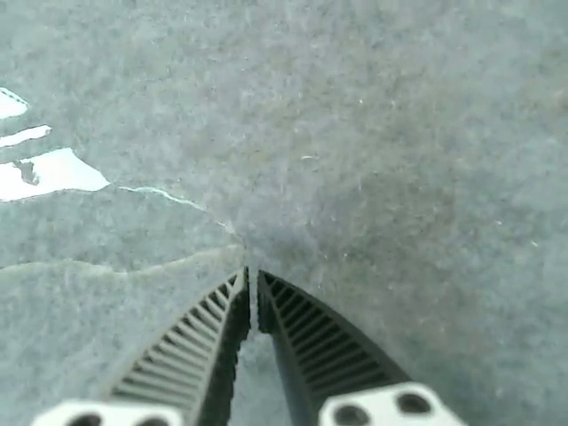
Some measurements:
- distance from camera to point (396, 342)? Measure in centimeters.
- approx. 14.7 centimeters
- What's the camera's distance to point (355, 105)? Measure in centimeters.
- approx. 16.9 centimeters
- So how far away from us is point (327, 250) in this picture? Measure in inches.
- approx. 6.2 inches
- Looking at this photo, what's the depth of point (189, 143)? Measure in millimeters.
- approx. 170 millimeters
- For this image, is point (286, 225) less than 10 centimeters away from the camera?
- no
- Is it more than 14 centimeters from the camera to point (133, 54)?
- yes
